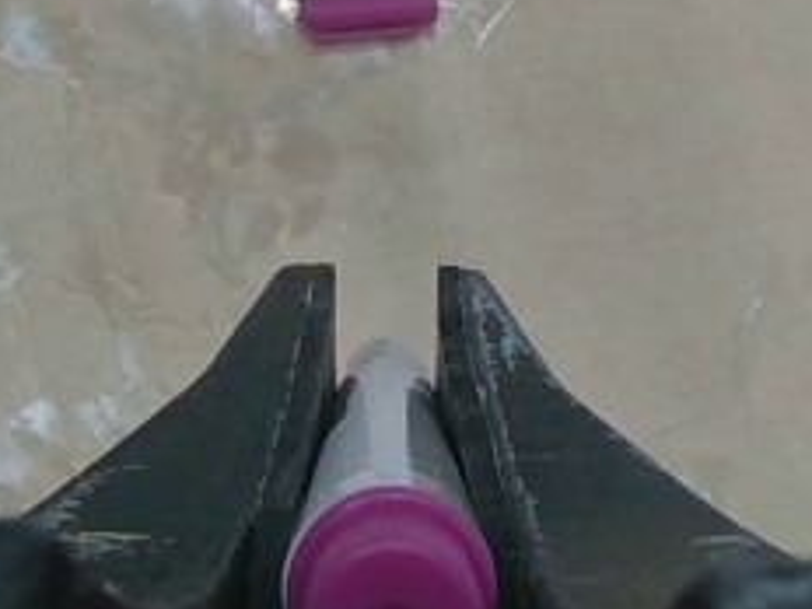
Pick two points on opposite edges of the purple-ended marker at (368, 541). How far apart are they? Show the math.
Actual size ≈ 1.2 cm
Opposite edges: (286, 572), (467, 506)
Size in the image = sqrt((467 - 286)^2 + (572 - 506)^2) = 193 px
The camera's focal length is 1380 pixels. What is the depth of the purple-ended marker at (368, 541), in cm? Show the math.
Depth = focal length * actual size / size in the image = 1380 * 1.2 / 193 = 8.6 cm
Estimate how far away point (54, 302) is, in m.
0.379
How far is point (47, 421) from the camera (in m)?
0.367
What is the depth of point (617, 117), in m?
0.413
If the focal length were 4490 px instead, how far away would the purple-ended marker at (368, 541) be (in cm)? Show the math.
Depth = focal length * actual size / size in the image = 4490 * 1.2 / 193 = 27.9 cm
